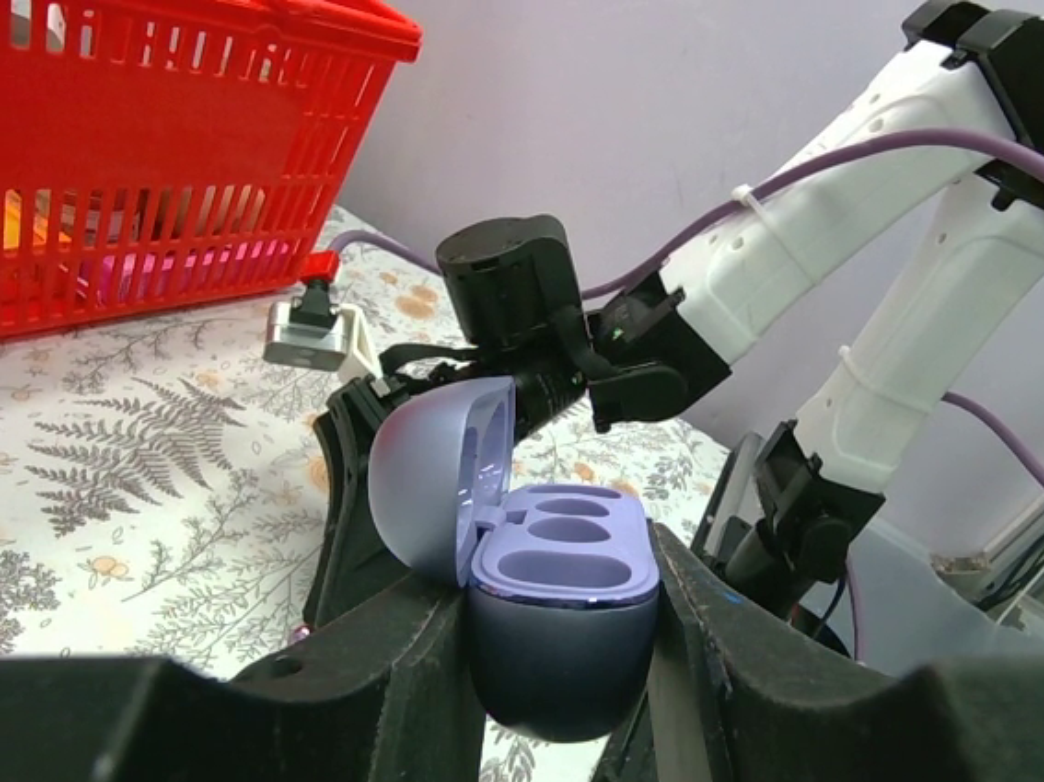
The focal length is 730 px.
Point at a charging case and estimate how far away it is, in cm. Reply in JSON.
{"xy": [555, 565], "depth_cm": 10.4}
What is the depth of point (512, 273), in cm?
37.1
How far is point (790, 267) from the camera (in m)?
0.387
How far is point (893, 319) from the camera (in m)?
0.428
